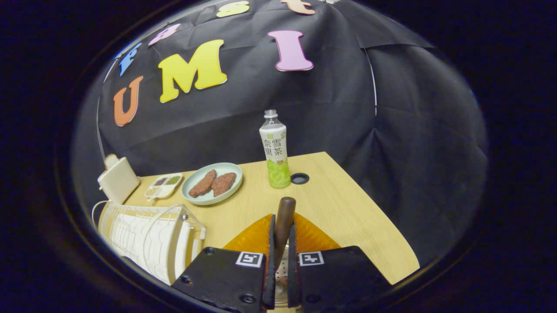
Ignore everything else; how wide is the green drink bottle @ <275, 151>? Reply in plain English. About 4.6 centimetres.
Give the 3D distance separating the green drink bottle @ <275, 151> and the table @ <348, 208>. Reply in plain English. Looks like 20.5 centimetres.
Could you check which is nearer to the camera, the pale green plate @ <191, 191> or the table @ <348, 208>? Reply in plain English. The table is the nearer one.
